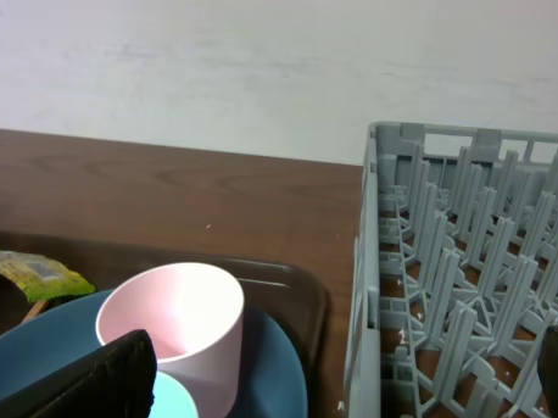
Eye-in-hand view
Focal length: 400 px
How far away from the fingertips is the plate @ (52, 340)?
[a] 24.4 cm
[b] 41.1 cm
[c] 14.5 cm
[a]
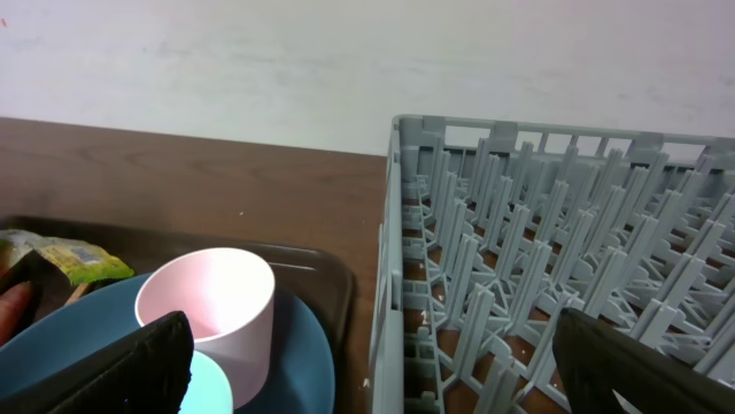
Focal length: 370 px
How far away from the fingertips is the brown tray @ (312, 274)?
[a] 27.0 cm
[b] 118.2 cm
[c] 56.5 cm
[a]
